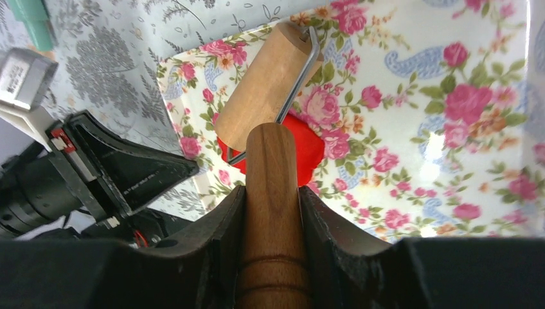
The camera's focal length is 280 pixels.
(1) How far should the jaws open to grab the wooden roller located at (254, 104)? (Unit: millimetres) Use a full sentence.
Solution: To grasp the wooden roller located at (254, 104), the gripper must open about 35 mm.
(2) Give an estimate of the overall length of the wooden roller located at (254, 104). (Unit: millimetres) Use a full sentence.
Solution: From one end to the other, the wooden roller located at (254, 104) is roughly 99 mm.
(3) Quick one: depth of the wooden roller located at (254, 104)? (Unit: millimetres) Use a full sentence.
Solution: Measured from the camera, the wooden roller located at (254, 104) is 198 mm away.
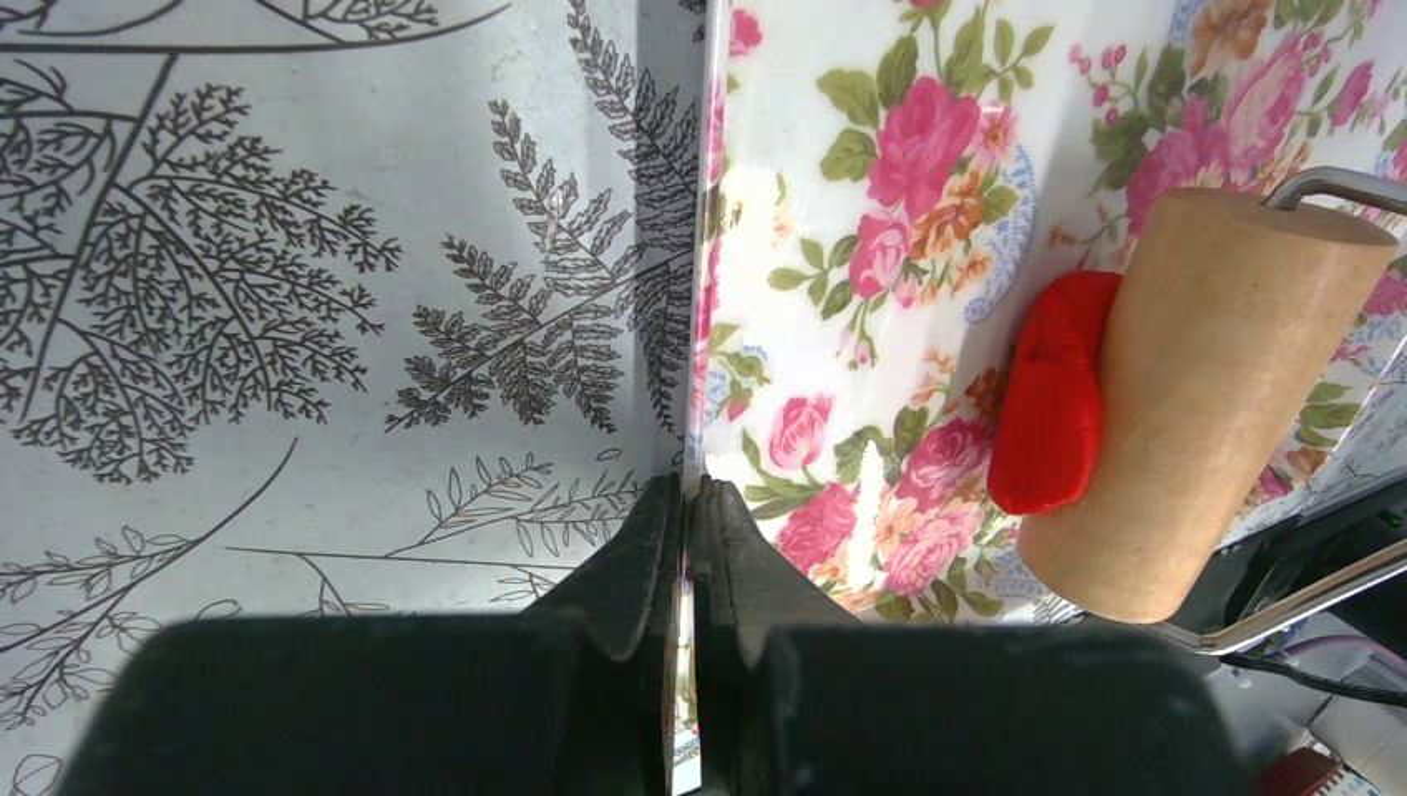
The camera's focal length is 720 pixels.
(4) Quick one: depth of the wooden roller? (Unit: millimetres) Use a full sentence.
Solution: Measured from the camera, the wooden roller is 128 mm away.
